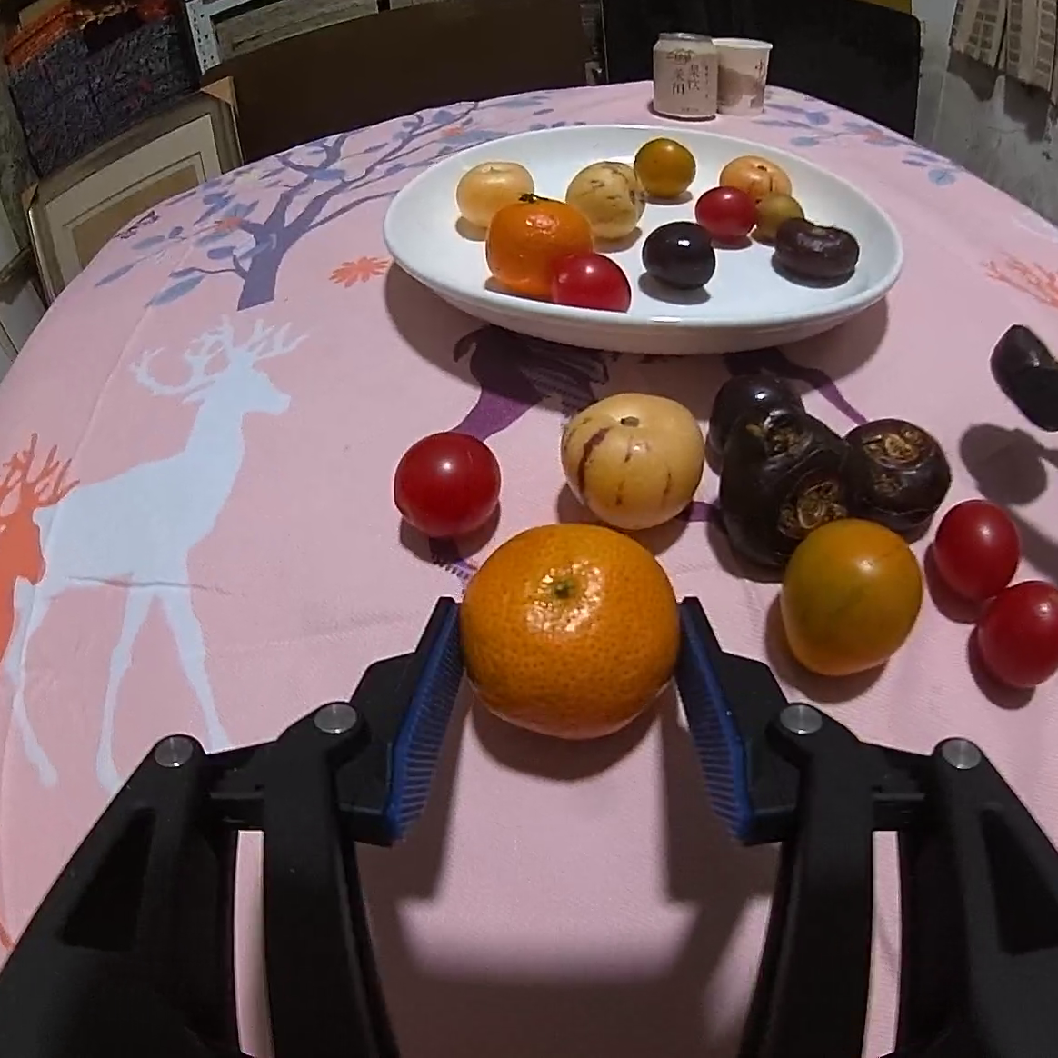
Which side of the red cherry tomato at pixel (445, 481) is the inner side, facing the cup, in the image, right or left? right
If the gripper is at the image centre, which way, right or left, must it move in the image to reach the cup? right
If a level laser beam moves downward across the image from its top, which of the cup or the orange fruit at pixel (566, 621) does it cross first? the cup
